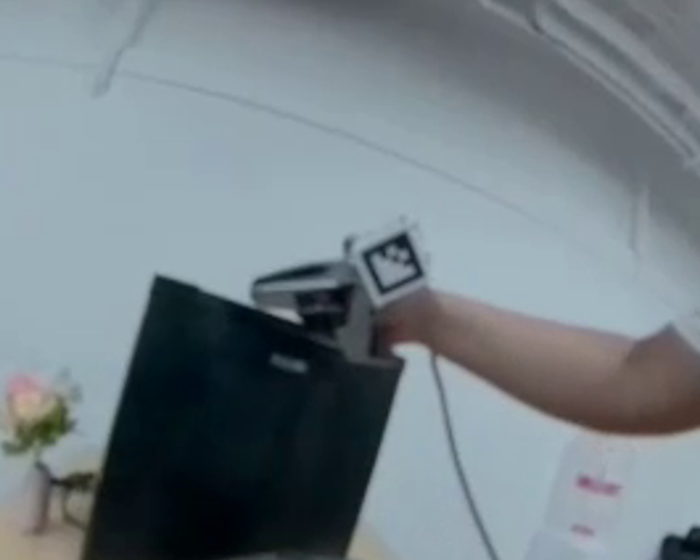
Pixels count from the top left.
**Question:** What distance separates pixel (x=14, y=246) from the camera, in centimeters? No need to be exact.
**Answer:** 113cm

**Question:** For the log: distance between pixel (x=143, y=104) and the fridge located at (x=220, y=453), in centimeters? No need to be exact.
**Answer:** 143cm

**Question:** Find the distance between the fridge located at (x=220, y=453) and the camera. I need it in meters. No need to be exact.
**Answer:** 0.47m

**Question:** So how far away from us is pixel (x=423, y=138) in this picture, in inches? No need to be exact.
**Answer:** 66in

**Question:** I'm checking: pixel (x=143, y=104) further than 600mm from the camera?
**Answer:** Yes

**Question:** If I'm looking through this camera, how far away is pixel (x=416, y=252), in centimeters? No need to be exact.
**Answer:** 41cm

